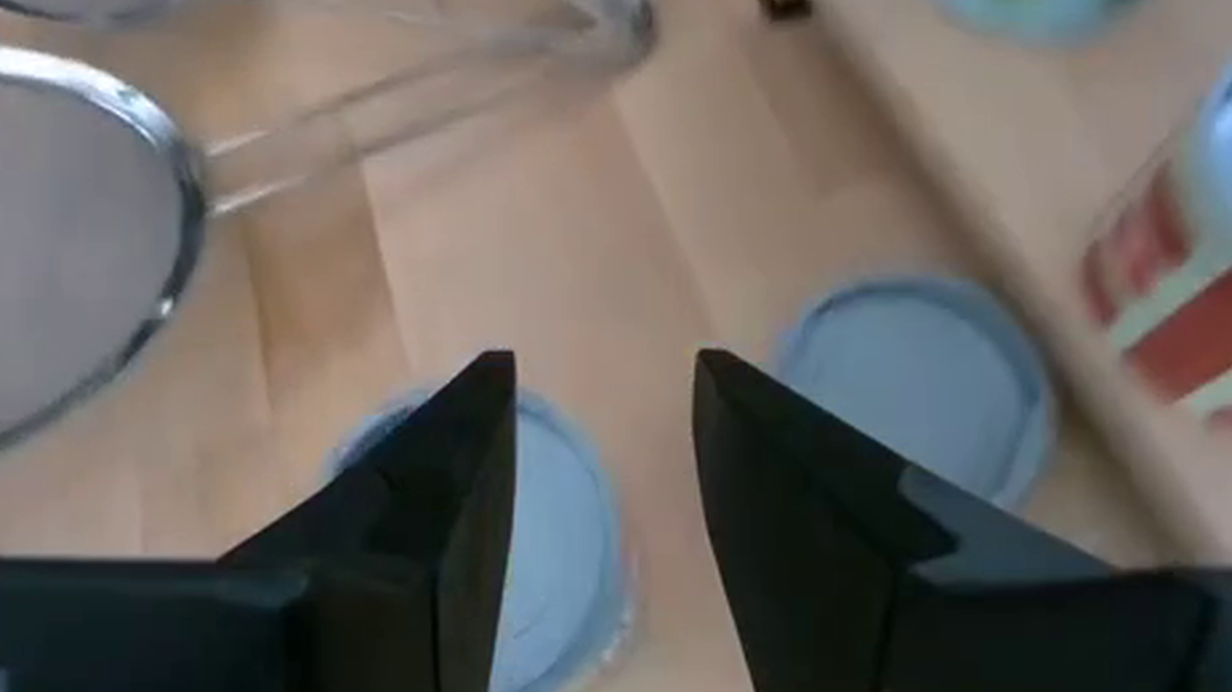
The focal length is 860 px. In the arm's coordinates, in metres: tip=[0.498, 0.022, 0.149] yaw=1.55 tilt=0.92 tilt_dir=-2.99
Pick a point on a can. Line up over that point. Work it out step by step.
Can: pixel (1225, 248)
Going straight down, the gripper lands at: (679, 583)
Error right in the picture ≈ 0.108 m
Error up in the picture ≈ 0.038 m
Picture right, in the arm's axes = (cos(yaw), sin(yaw)) = (cos(1.55), sin(1.55)) = (0.021, 1.000)
Picture up, in the arm's axes = (-sin(yaw), cos(yaw)) = (-1.000, 0.021)
Move = error right × picture right + error up × picture up = 0.108 × (0.021, 1.000) + 0.038 × (-1.000, 0.021) = (-0.036, 0.109) m
Target = tip + move = (0.498, 0.022) + (-0.036, 0.109) = (0.462, 0.131) m
Length of the move = √((-0.036)² + 0.109²) = 0.115 m
Lined up already (within 0.02 m)? 0.115 ≥ 0.02, so no
